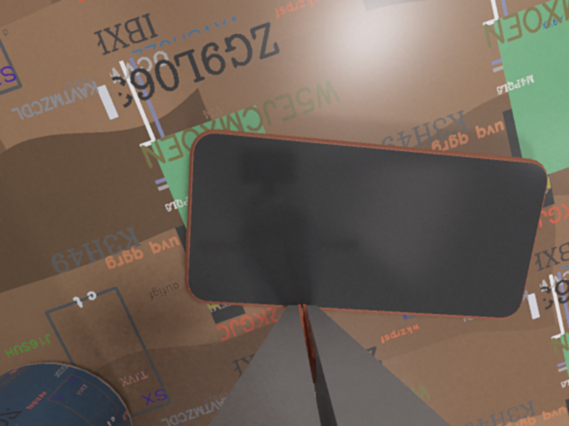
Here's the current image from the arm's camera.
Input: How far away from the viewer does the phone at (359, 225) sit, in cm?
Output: The camera is 12.9 centimeters from the phone at (359, 225).
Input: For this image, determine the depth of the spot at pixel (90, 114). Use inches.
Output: Maybe 4.9 inches.
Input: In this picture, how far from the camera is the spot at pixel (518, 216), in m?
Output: Depth: 0.132 meters.
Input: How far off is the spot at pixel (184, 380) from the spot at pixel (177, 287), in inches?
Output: Looks like 1.9 inches.
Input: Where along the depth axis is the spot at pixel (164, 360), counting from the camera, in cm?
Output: 14.2 centimeters.
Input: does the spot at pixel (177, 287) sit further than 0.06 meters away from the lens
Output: Yes
